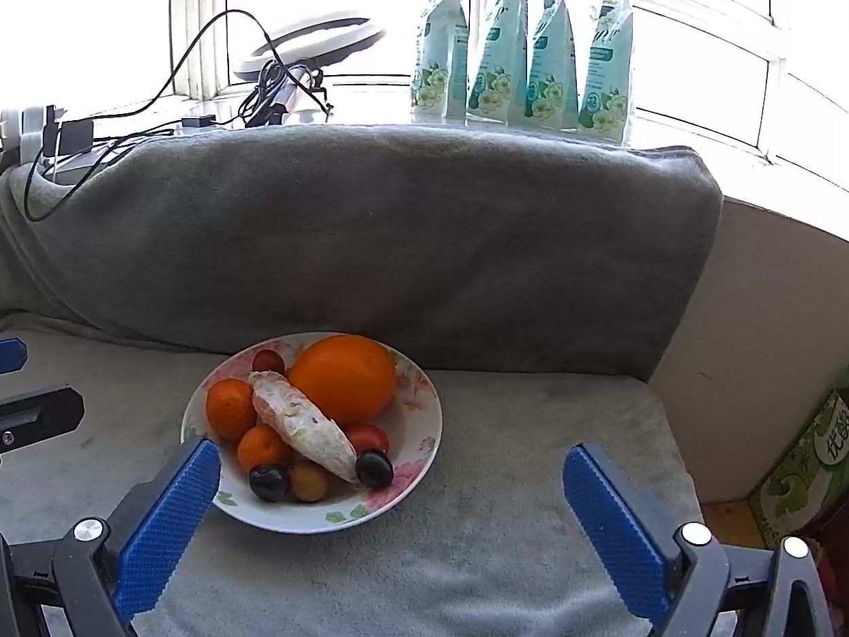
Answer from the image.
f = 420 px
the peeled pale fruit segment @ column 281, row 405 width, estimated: 27 mm
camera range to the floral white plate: 282 mm
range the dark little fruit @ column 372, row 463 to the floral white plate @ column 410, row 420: 57 mm
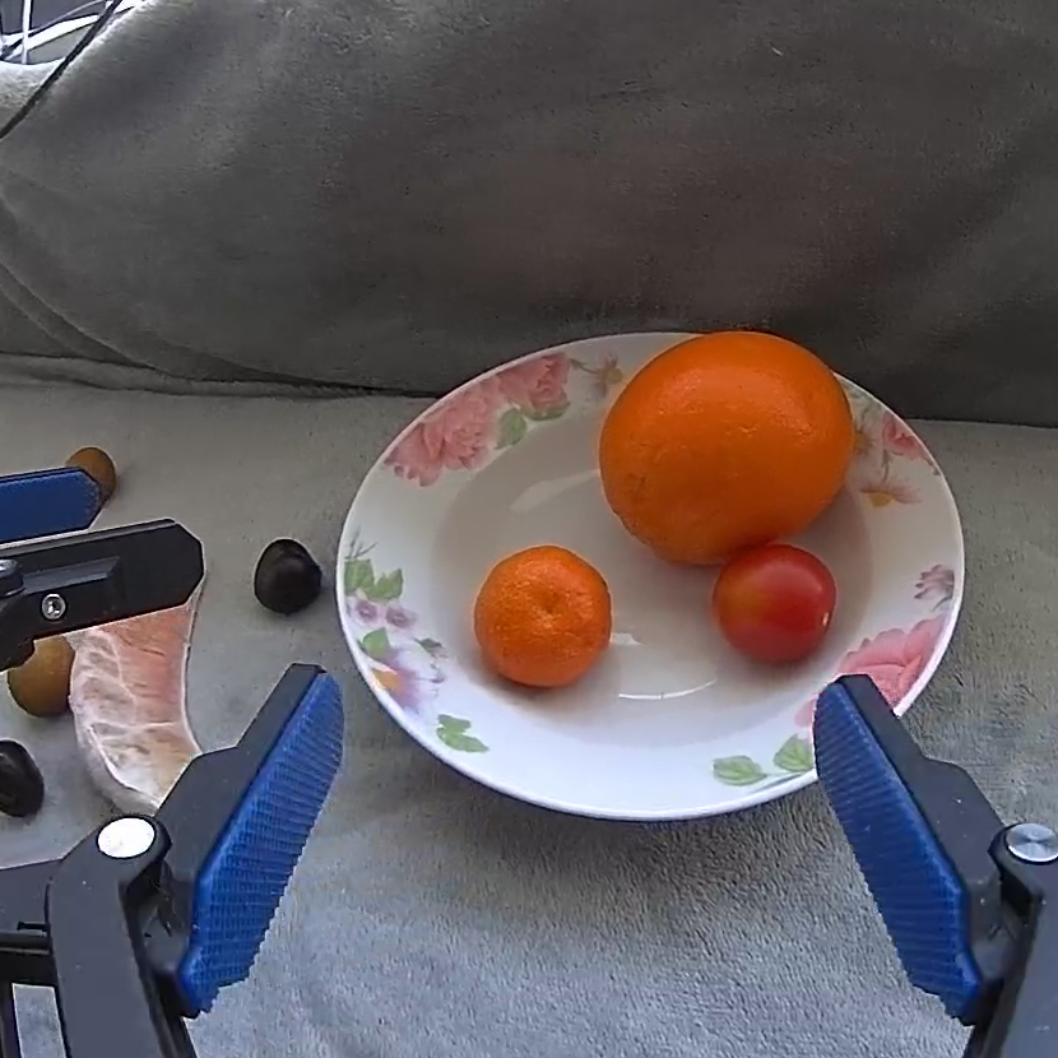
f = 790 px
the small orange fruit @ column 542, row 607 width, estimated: 36 mm
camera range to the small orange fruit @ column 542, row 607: 197 mm
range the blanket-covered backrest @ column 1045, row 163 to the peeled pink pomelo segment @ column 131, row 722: 326 mm
